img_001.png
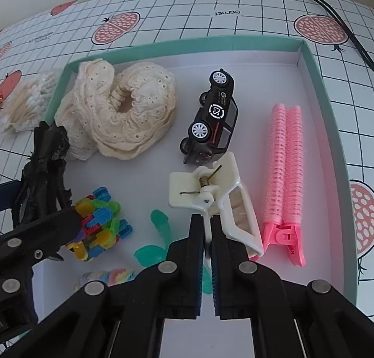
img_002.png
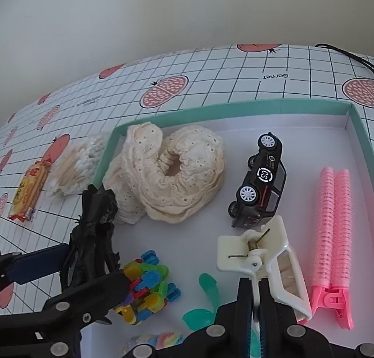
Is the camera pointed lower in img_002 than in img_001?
no

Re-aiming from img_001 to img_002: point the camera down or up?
up

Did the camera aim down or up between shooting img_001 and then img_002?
up

